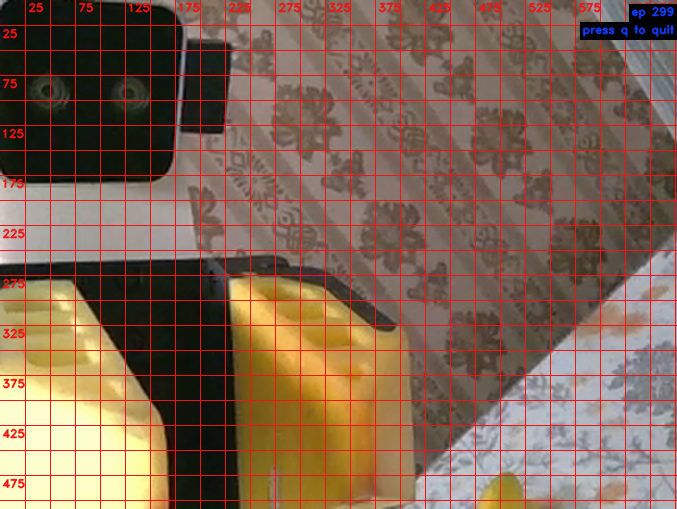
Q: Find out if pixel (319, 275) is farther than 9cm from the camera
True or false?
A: true
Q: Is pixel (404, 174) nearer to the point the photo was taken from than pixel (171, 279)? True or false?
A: false
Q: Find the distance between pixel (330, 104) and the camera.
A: 74.0cm or so.
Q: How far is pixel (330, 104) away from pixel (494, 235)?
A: That's roughly 20.8cm.
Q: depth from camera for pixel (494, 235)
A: Pixel (494, 235) sits about 80.1cm away.
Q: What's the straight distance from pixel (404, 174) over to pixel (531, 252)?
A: The distance is about 15.6cm.
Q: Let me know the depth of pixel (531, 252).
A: 81.5cm or so.
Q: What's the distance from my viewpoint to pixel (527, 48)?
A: I'd estimate 79.9cm.
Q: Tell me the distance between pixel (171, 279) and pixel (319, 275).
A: Best guess: 3.5cm.
